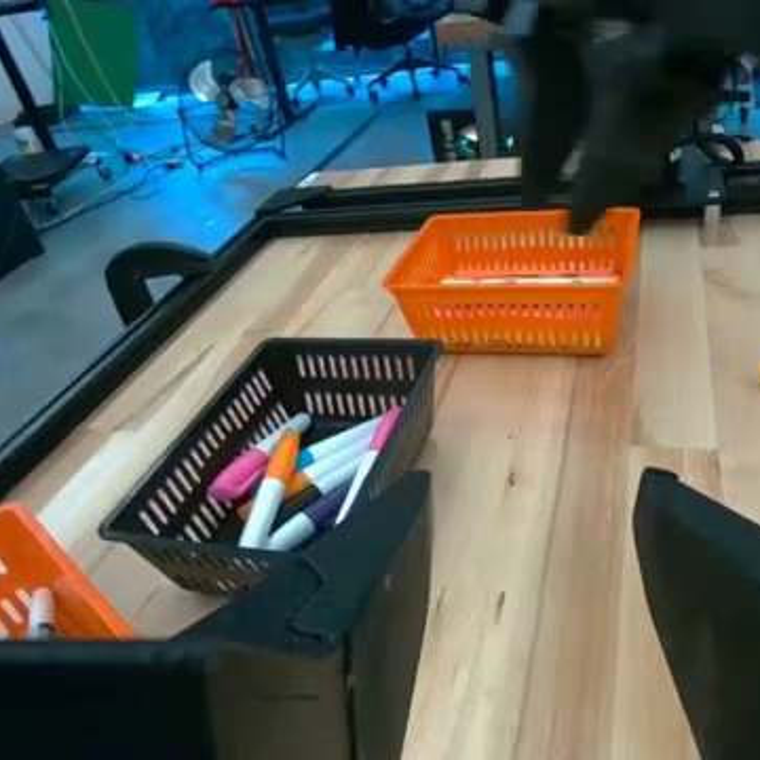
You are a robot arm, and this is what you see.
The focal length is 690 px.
> Without any mirroring error, which side of the gripper does the pink marker at pixel x=239, y=478 show up on in the camera image, right or left?
1: left 2: right
1
> Which side of the gripper, from the camera's view, would an incorrect description put the pink marker at pixel x=239, y=478 on, right or left?
1: right 2: left
1
